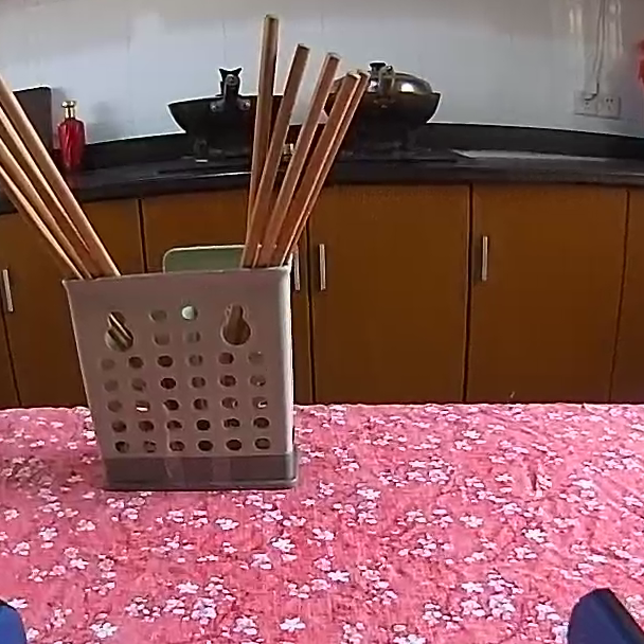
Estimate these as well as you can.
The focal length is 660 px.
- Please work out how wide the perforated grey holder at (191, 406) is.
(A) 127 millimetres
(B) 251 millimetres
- (A)
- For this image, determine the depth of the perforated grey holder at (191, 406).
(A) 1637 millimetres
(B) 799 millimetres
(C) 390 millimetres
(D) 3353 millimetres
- (C)
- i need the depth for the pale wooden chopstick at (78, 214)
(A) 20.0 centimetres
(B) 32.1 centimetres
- (B)
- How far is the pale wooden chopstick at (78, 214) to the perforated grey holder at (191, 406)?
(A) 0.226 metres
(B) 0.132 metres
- (B)
